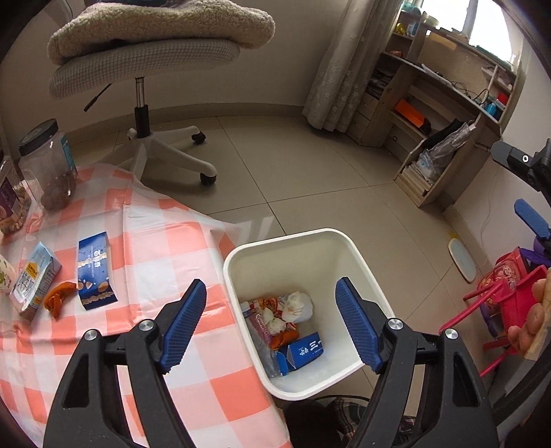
### Please compute the straight-line distance between point (212, 225) and point (392, 296). In mm, please. Reply in plain English.
Measured in 3D, the distance from point (212, 225) to point (392, 296) is 639 millimeters.

### Estimate depth: point (141, 288). In mm, please. Reply in plain English.
Point (141, 288) has a depth from the camera of 231 millimeters.

### So how far away from us is point (358, 394) in this picture in mm? Reply in plain English.
Point (358, 394) has a depth from the camera of 406 millimeters.

### What depth does the camera see point (276, 248) at in mm? Reply in plain English.
Point (276, 248) appears at a camera distance of 333 millimeters.

### Which is the far one, point (334, 140) or point (392, 296)? Reply in plain English.
Measured from the camera, the farther of point (334, 140) and point (392, 296) is point (334, 140).

